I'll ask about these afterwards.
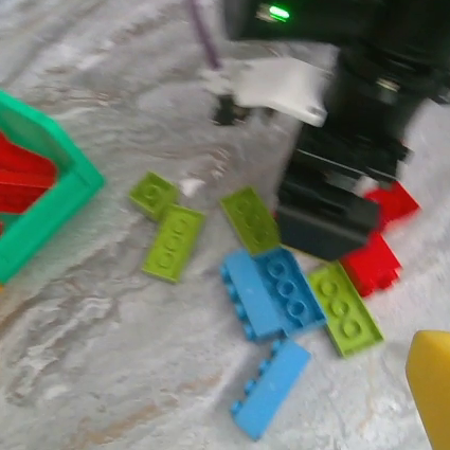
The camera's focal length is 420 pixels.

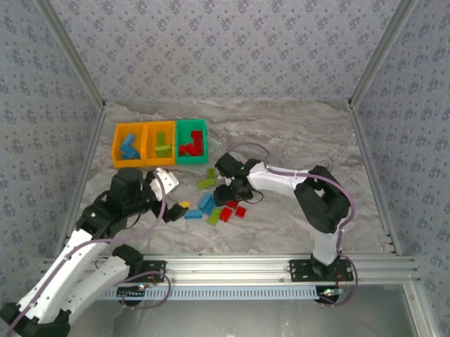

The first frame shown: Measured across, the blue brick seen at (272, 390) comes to 2 cm.
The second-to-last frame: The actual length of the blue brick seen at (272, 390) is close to 6 cm.
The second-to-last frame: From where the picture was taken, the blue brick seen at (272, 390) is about 26 cm away.
